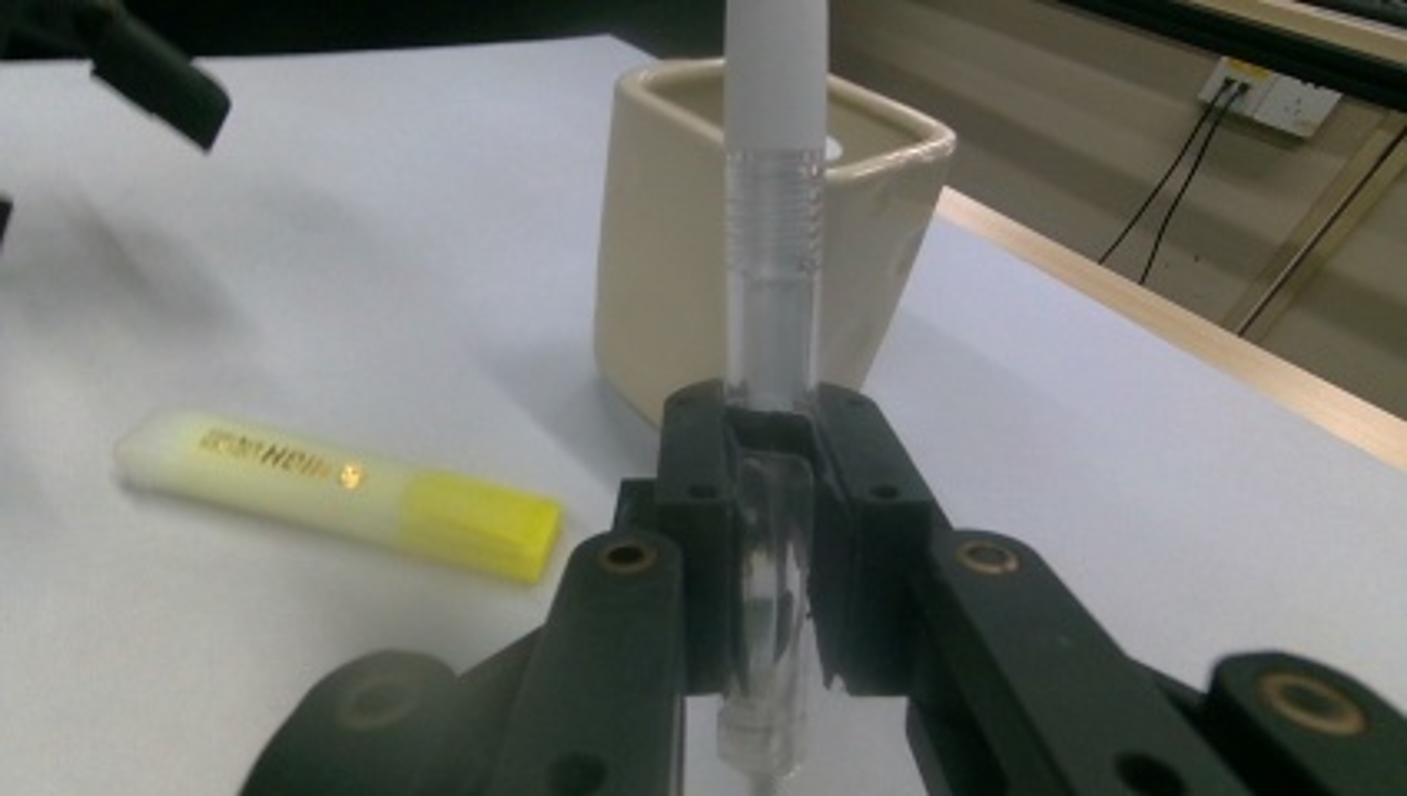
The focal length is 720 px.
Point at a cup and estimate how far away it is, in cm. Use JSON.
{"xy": [681, 283], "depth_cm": 20.3}
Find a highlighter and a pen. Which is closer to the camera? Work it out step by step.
Highlighter: pixel (340, 492), depth ≈ 19.0 cm
Pen: pixel (771, 296), depth ≈ 9.0 cm
Comparison: 9.0 < 19.0
Answer: pen
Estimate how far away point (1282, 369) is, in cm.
40.1
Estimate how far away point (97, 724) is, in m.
0.15
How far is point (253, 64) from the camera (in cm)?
43.7
